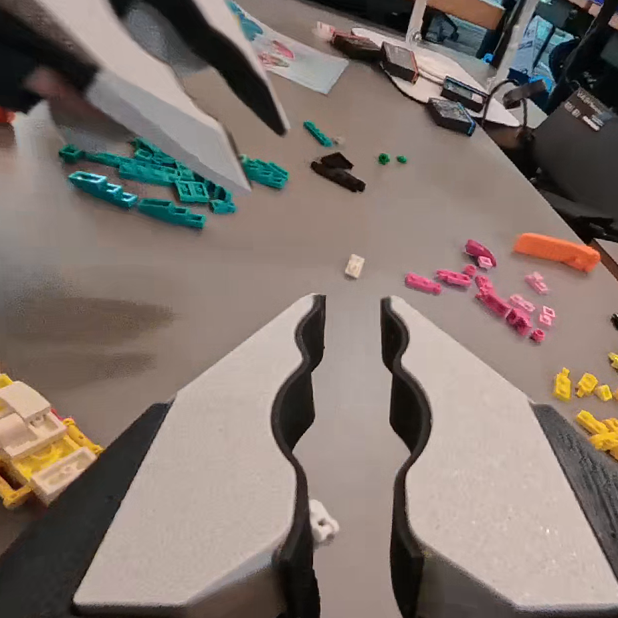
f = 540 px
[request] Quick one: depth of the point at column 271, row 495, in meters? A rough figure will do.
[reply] 0.08 m.
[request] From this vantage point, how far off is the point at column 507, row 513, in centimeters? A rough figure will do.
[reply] 7 cm.
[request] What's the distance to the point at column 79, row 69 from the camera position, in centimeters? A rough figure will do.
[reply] 18 cm.
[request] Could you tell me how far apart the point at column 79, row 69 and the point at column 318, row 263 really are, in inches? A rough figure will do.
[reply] 6 in.
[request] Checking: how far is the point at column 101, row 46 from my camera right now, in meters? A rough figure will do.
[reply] 0.18 m.
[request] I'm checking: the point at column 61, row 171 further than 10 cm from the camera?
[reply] Yes.
